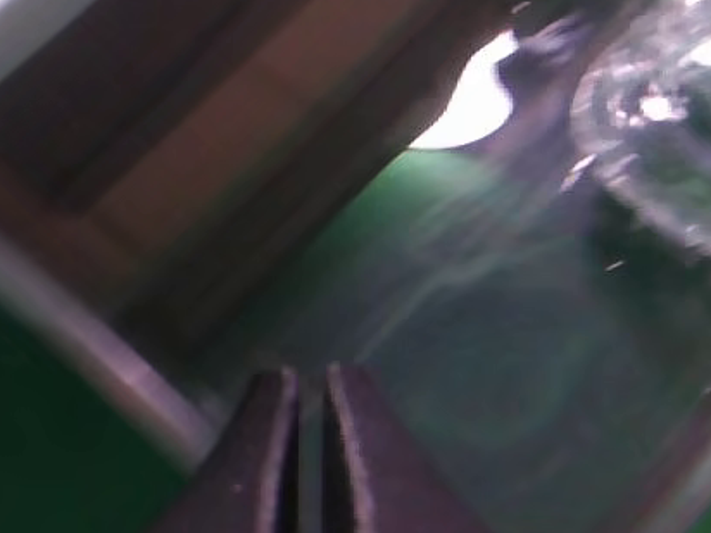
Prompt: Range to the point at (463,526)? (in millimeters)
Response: 82 millimeters

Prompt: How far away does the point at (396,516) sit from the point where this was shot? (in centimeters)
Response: 8.2 centimeters

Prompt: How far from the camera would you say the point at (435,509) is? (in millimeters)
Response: 84 millimeters

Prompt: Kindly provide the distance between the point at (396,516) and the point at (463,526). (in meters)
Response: 0.006 meters

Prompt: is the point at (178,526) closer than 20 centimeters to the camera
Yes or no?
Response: Yes

